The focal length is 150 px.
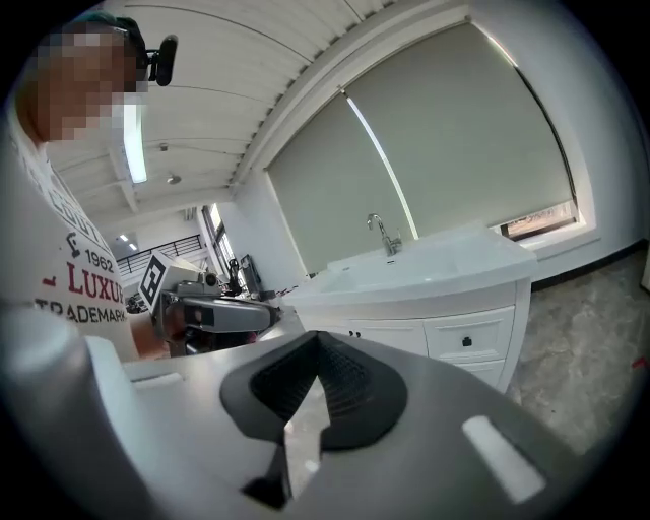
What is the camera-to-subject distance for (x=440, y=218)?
4.183 feet

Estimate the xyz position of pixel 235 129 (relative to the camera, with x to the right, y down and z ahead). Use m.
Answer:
(-1.242, -1.818, 1.622)

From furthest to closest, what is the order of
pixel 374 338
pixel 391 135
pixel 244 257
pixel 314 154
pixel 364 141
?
pixel 244 257 → pixel 314 154 → pixel 364 141 → pixel 391 135 → pixel 374 338

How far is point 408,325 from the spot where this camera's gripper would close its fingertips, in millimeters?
531

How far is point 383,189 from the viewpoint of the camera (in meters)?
1.489

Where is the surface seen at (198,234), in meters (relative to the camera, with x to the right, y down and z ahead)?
(-6.228, -1.184, 6.437)

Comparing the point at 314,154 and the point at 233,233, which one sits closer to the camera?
the point at 314,154

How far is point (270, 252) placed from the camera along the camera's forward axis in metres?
2.790

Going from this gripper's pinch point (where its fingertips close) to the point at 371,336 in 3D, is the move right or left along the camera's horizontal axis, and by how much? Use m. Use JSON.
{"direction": "right", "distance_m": 0.216}

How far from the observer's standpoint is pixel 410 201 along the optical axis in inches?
54.75

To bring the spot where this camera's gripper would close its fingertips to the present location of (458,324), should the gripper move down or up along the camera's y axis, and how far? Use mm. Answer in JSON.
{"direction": "down", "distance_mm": 162}

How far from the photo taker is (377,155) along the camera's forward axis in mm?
1396

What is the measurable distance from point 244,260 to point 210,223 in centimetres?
424.1

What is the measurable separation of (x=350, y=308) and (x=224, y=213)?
4.231 meters

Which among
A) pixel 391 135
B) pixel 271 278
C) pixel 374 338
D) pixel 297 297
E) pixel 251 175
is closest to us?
pixel 374 338

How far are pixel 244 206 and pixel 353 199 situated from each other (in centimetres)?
232.4

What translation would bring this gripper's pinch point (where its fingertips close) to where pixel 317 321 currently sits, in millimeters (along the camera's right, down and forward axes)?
(-22, 287, 675)

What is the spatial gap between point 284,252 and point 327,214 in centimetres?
100.2

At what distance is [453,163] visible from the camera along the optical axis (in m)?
1.024

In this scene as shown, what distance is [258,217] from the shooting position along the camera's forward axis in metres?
2.693

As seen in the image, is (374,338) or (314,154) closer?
(374,338)

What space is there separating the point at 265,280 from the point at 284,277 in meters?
0.766

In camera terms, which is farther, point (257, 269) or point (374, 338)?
point (257, 269)

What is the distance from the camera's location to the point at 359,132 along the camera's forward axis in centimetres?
139.8

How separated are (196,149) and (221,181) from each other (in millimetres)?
1058

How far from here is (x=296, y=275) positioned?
2558 millimetres

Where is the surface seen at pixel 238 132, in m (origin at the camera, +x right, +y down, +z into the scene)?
(-1.233, -1.826, 1.701)
